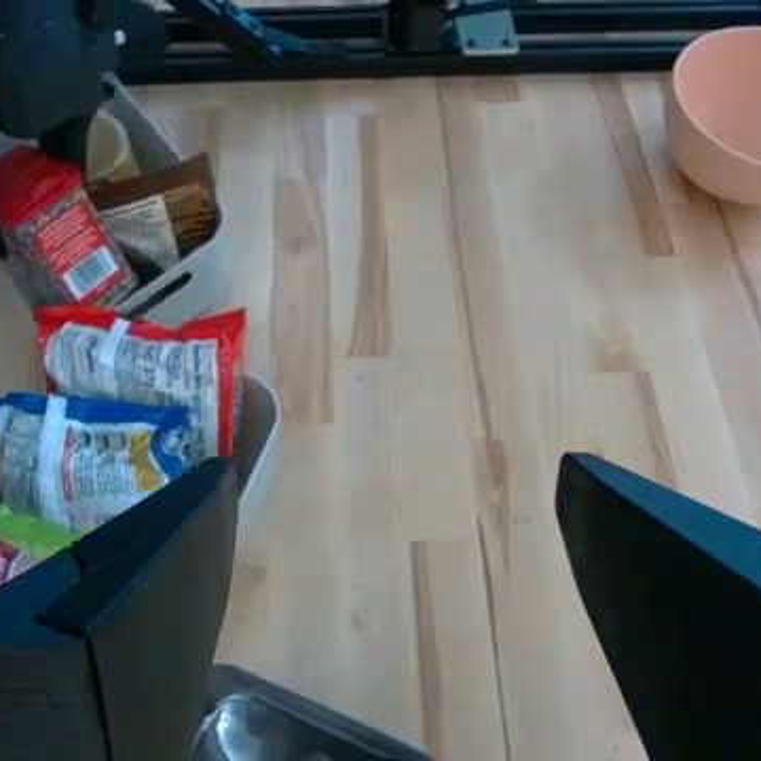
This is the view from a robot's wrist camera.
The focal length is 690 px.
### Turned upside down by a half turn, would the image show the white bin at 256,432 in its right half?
yes

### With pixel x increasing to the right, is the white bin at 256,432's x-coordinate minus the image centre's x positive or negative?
negative

